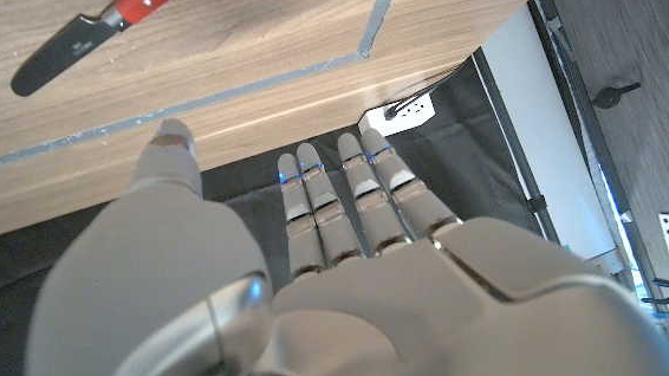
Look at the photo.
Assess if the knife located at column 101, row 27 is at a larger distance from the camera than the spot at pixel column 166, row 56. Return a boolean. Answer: False
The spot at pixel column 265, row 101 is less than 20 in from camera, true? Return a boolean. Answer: True
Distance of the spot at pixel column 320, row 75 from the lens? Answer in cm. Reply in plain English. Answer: The range from the camera to the spot at pixel column 320, row 75 is 33.8 cm.
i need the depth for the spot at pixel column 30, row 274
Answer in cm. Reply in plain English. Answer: Relative to the camera, the spot at pixel column 30, row 274 sits at a depth of 47.9 cm.
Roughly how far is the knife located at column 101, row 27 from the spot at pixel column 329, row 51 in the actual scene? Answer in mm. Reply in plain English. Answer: The real-world distance between the knife located at column 101, row 27 and the spot at pixel column 329, row 51 is approximately 202 mm.
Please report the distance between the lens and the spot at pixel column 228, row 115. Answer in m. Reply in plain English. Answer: The spot at pixel column 228, row 115 sits 0.348 m from the camera.
